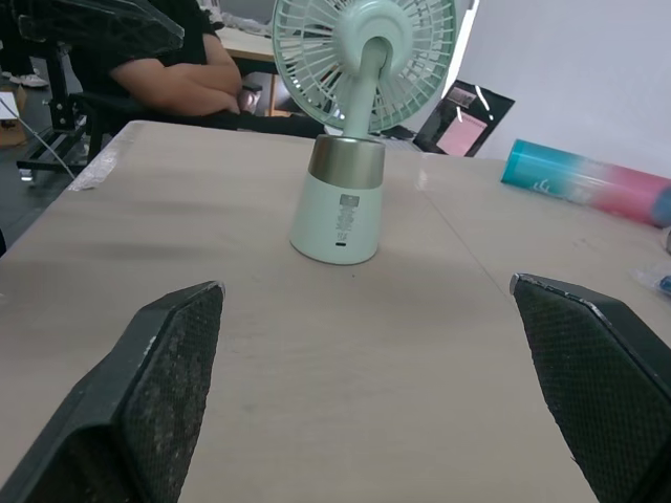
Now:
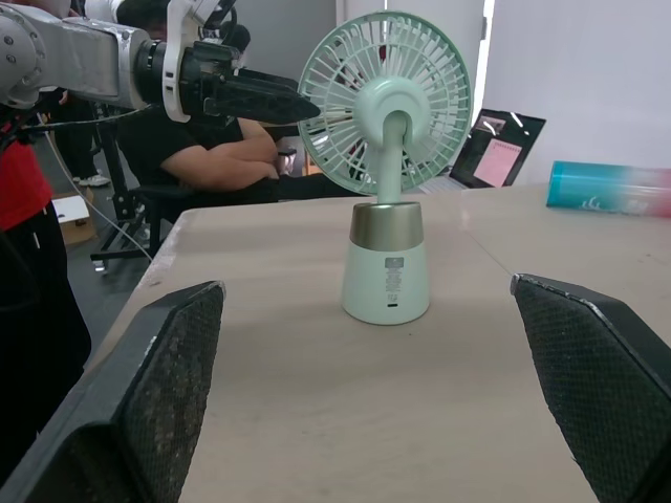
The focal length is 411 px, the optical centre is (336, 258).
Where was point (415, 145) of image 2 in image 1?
[391, 81]
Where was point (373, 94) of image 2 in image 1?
[358, 14]
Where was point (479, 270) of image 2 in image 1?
[429, 228]
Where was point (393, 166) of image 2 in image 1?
[365, 98]
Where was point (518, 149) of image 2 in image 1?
[483, 125]
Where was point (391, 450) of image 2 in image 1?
[320, 377]
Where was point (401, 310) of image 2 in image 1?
[348, 251]
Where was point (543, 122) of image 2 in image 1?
[512, 102]
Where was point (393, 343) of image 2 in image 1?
[336, 281]
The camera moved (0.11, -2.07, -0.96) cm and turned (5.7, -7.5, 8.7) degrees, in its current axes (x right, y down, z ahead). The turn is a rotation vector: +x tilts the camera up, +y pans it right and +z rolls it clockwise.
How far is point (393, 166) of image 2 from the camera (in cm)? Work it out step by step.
Same point in image 1: (365, 98)
Lens distortion: small
Corrected for the turn = (365, 98) rotated by (-5.7, 7.5, -8.7) degrees = (397, 135)
Disparity in y = 135 - 166 = -31 px
Pixels from centre = 135 - 258 = -123 px
Depth = (focal length * move down - pixels from centre * move ahead) / disparity = (411 * (-2.07) - (-123) * (-0.96)) / (-31) = (-850.77 - 118.08) / (-31) = -968.85 / (-31) = 31.3 cm
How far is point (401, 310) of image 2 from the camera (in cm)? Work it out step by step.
Same point in image 1: (348, 251)
Lens distortion: small
Corrected for the turn = (348, 251) rotated by (-5.7, 7.5, -8.7) degrees = (404, 286)
Disparity in y = 286 - 310 = -24 px
Pixels from centre = 286 - 258 = 28 px
Depth = (focal length * move down - pixels from centre * move ahead) / disparity = (411 * (-2.07) - 28 * (-0.96)) / (-24) = (-850.77 - (-26.88)) / (-24) = -823.89 / (-24) = 34.3 cm
